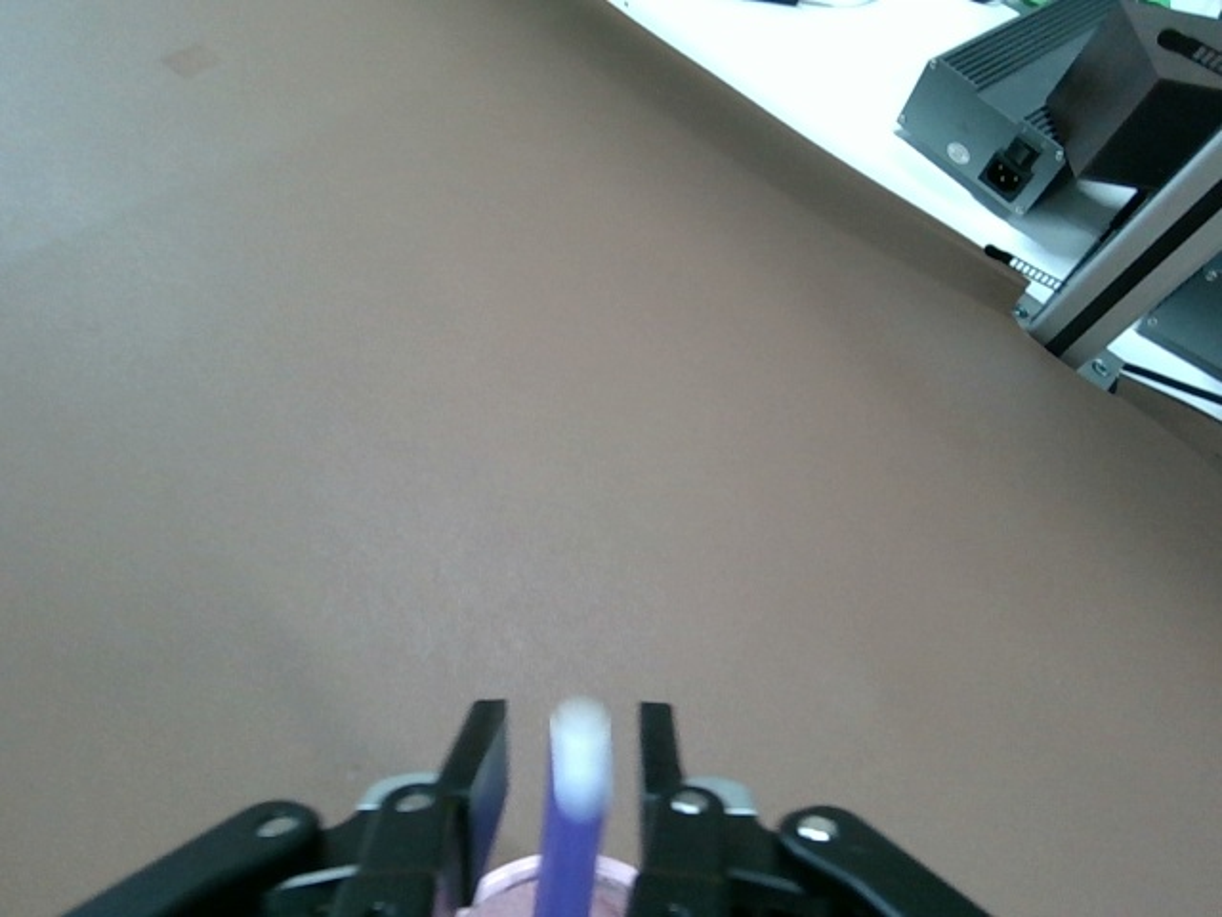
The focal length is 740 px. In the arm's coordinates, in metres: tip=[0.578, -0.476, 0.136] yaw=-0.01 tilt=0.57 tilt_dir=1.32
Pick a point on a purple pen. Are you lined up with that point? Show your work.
Purple pen: pixel (569, 831)
Where the gripper would land: (570, 746)
Offset right in the image: about -0.002 m
Offset up in the image: about -0.017 m
Image right, in the arm's axes = (cos(yaw), sin(yaw)) = (cos(-0.01), sin(-0.01)) = (1.000, -0.010)
Image up, in the arm's axes = (-sin(yaw), cos(yaw)) = (0.010, 1.000)
Move = offset right * image right + offset up * image up = -0.002 * (1.000, -0.010) + (-0.017) * (0.010, 1.000) = (-0.002, -0.017) m
New position = tip + move = (0.578, -0.476) + (-0.002, -0.017) = (0.576, -0.493) m
Distance to move = sqrt((-0.002)^2 + (-0.017)^2) = 0.017 m
Lined up (within 0.02 m)? 0.017 < 0.02, so yes
